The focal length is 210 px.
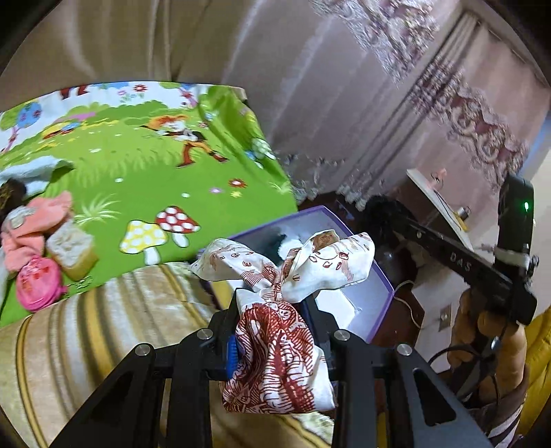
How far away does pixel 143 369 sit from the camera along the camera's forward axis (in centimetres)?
5.5

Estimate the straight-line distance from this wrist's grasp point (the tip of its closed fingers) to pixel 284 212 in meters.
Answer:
0.272

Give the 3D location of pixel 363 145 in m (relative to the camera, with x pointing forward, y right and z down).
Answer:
(1.402, 0.698, -0.702)

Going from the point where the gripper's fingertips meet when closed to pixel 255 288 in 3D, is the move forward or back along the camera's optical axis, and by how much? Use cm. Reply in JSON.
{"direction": "back", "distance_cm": 2.5}

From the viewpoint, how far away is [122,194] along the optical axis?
25.7 cm

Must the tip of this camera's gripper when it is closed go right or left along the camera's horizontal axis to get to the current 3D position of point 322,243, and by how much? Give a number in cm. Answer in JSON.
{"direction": "right", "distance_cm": 3.2}

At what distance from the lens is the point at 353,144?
3.840 ft

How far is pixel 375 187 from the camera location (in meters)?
1.587

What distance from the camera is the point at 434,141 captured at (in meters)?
1.137

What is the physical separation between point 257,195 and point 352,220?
164.7 centimetres

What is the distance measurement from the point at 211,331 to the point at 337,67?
92.3 centimetres

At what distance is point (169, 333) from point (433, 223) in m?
1.674

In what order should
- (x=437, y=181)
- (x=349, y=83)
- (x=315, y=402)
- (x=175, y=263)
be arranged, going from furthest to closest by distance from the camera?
(x=437, y=181) > (x=349, y=83) > (x=175, y=263) > (x=315, y=402)

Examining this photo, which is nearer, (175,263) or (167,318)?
(167,318)

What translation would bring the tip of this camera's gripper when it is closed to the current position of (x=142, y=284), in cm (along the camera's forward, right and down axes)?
(3.1, -11.5, 0.7)

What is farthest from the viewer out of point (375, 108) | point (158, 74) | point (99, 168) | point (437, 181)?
point (437, 181)

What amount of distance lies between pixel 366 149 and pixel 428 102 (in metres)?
0.678

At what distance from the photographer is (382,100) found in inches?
34.51

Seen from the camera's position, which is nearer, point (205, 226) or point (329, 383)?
point (329, 383)

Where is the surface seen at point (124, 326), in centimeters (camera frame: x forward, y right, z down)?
(11.7, -10.7, 6.4)

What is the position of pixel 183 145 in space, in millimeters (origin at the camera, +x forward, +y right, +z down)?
(393, -188, -197)

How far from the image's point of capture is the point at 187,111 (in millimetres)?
500

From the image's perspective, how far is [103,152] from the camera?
0.941ft

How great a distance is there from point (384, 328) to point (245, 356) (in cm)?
139.4

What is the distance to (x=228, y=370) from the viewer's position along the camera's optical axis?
67 millimetres

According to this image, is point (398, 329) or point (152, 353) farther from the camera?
point (398, 329)

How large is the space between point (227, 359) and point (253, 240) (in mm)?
258
